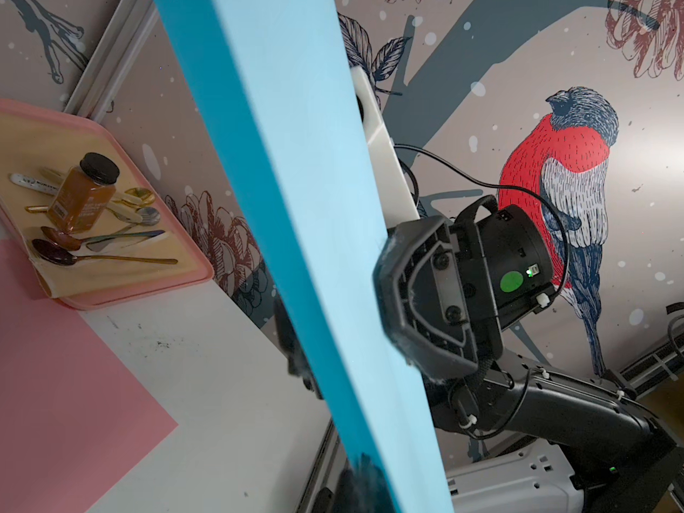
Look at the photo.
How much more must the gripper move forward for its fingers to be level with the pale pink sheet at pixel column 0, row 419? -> 7.0 inches
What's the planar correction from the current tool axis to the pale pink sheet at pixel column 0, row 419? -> 12.7 inches to the left, then 6.7 inches down
